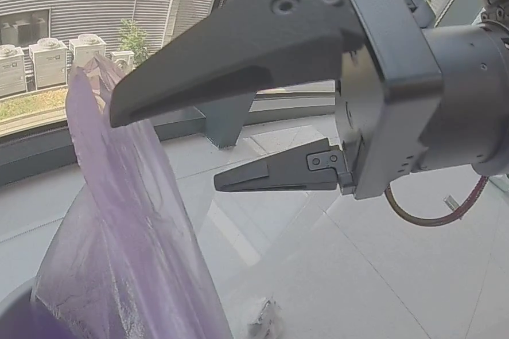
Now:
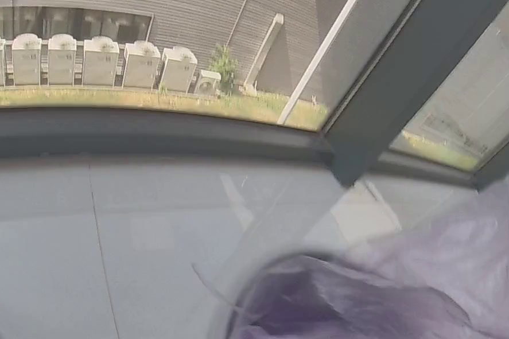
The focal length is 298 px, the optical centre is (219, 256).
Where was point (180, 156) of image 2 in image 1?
[39, 174]
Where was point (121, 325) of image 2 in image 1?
out of view
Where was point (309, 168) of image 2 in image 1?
[185, 141]
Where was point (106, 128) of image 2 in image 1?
out of view
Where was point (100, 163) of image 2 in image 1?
out of view
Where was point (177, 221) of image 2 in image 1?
[39, 242]
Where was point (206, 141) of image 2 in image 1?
[58, 152]
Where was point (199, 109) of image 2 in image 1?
[49, 120]
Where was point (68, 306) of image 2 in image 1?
out of view
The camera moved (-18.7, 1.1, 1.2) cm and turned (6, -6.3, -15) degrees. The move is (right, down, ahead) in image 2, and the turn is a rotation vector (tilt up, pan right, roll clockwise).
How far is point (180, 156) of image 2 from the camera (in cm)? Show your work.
Match in image 1: (39, 174)
Lens distortion: too large to triangulate
Depth by eye ≈ 60.8 cm
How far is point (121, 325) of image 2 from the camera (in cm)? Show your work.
Match in image 1: out of view, so can't triangulate
Depth by eye ≈ 38.5 cm
